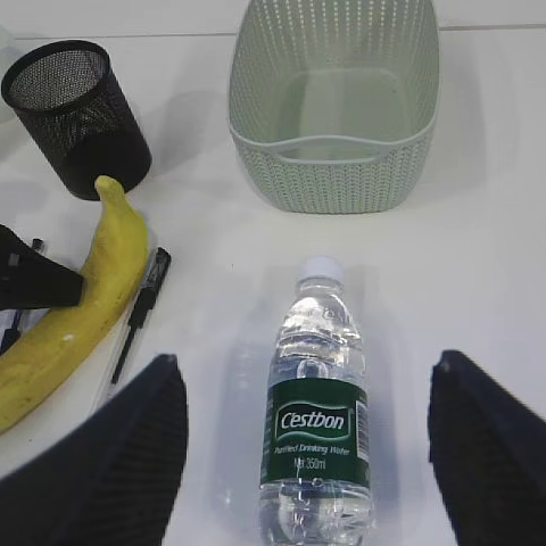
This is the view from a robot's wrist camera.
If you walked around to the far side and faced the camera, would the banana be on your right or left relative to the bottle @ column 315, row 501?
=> right
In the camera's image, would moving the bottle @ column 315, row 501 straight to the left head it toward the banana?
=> yes
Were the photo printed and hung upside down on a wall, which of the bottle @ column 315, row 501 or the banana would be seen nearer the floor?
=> the banana
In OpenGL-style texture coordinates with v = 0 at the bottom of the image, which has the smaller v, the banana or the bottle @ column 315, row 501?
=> the bottle
